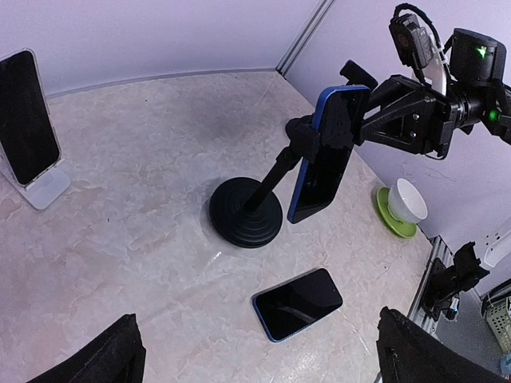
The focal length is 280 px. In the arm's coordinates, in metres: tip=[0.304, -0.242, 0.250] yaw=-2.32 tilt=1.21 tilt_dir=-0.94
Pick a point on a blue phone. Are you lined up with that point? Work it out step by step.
Blue phone: at (341, 105)
Spot straight below the gripper: (162, 366)
Error right in the image ≈ 0.071 m
Error up in the image ≈ 0.174 m
Image right, in the arm's axes = (cos(yaw), sin(yaw)) = (cos(-2.32), sin(-2.32)) = (-0.681, -0.732)
Image up, in the arm's axes = (-sin(yaw), cos(yaw)) = (0.732, -0.681)
Move = error right × image right + error up × image up = 0.071 × (-0.681, -0.732) + 0.174 × (0.732, -0.681) = (0.079, -0.170) m
Goal = tip + move = (0.304, -0.242) + (0.079, -0.170) = (0.383, -0.412) m
Distance to move = √(0.079² + (-0.170)²) = 0.187 m
Lined up (within 0.02 m)? 0.187 ≥ 0.02, so no
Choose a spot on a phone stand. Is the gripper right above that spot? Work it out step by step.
Phone stand: at (52, 183)
Spot straight below the gripper: (162, 366)
Error right in the image ≈ -0.191 m
Error up in the image ≈ 0.189 m
Image right, in the arm's axes = (cos(yaw), sin(yaw)) = (cos(-2.32), sin(-2.32)) = (-0.681, -0.732)
Image up, in the arm's axes = (-sin(yaw), cos(yaw)) = (0.732, -0.681)
Move = error right × image right + error up × image up = -0.191 × (-0.681, -0.732) + 0.189 × (0.732, -0.681) = (0.268, 0.011) m
Goal = tip + move = (0.304, -0.242) + (0.268, 0.011) = (0.572, -0.231) m
Distance to move = √(0.268² + 0.011²) = 0.268 m
Lined up (within 0.02 m)? 0.268 ≥ 0.02, so no
